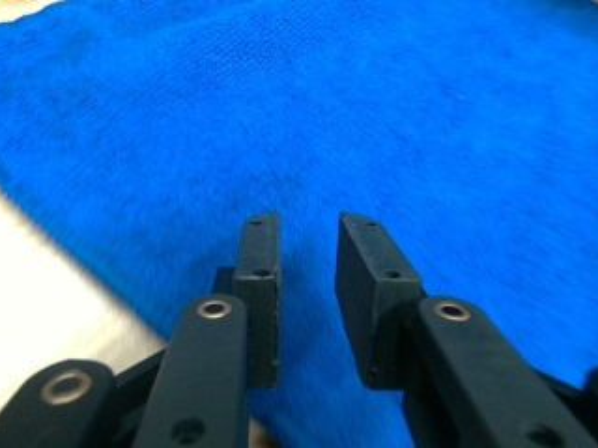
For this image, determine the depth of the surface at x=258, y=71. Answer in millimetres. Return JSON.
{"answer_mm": 174}
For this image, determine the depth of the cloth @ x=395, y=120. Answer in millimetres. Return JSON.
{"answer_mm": 183}
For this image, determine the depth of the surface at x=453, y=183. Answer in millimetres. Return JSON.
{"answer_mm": 172}
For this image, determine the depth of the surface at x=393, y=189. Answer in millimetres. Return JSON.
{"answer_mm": 164}
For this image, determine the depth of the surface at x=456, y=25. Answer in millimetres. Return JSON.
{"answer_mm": 240}
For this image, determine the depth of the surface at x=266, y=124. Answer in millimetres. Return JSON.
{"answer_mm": 163}
